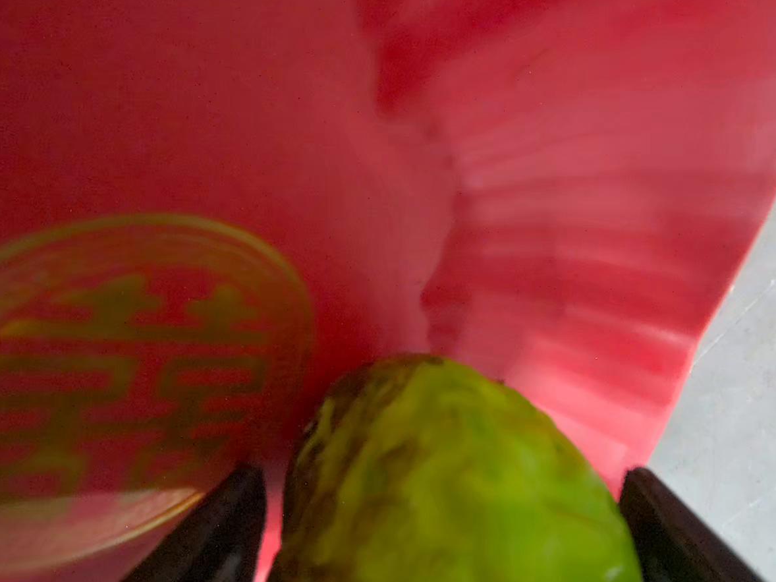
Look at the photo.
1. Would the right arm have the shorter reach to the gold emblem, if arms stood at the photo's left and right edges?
no
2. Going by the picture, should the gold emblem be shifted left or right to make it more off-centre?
left
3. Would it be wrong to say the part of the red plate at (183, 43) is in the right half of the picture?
yes
